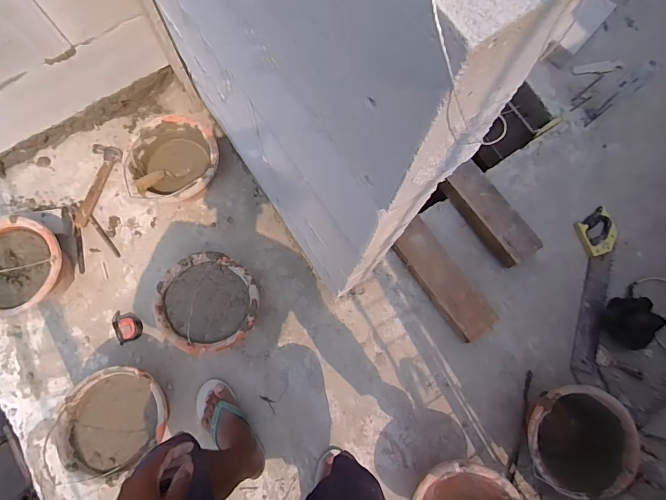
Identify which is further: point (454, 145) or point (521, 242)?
point (521, 242)

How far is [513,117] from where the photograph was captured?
1.28m

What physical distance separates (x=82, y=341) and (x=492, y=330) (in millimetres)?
1211

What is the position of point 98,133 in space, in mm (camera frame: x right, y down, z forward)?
(-755, -374, 1228)

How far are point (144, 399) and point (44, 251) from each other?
496mm

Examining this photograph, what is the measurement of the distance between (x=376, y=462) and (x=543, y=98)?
1312 mm

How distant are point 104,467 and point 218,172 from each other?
832mm

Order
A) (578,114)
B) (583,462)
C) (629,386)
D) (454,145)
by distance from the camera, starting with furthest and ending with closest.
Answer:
(578,114), (629,386), (583,462), (454,145)

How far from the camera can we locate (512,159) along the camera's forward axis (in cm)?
131.5

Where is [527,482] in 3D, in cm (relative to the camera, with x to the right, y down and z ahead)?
(54.1, 64.6, 105.8)

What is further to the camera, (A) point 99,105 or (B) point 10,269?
(A) point 99,105

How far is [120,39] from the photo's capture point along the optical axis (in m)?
1.11

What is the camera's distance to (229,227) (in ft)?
3.90

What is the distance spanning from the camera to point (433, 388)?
111.0 centimetres

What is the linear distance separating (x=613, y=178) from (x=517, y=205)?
35.9cm

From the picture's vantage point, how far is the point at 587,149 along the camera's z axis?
1.30m

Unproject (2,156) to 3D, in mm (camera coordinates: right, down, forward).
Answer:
(-1024, -291, 1181)

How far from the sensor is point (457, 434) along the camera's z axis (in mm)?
1084

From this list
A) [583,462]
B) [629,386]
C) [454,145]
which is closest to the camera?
[454,145]

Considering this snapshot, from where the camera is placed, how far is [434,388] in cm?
111.0

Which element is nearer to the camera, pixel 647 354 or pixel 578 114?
pixel 647 354

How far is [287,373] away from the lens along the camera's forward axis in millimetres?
1097

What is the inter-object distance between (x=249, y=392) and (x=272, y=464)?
0.20m
